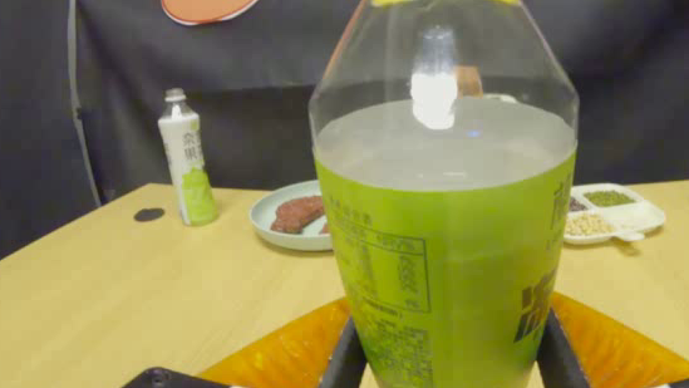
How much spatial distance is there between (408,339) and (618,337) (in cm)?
6.3

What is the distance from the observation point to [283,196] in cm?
60.6

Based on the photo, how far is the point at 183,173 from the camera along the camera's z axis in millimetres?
557

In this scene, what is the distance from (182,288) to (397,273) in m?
0.385

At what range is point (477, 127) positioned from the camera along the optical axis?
72 mm

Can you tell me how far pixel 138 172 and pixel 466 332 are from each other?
0.927 meters

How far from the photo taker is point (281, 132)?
73.0cm

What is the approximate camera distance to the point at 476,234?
76 mm

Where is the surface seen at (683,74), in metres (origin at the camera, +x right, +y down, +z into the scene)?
(0.570, -0.221, 0.481)

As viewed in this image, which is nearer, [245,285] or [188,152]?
[245,285]

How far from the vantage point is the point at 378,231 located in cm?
8.3

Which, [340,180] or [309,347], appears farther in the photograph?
[309,347]

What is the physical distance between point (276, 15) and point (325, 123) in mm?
680

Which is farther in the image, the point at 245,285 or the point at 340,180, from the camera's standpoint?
the point at 245,285

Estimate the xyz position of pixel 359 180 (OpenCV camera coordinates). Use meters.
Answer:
(0.003, -0.003, 0.081)

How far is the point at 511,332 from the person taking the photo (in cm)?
9.2

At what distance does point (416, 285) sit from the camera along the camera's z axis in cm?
8.5

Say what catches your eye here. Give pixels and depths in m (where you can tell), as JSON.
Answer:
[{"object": "plate", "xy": [295, 240], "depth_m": 0.464}, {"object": "orange coaster", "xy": [272, 361], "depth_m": 0.109}, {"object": "counter", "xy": [67, 305]}, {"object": "divided dish", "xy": [613, 212], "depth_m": 0.408}, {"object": "small bottle", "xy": [187, 160], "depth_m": 0.552}]
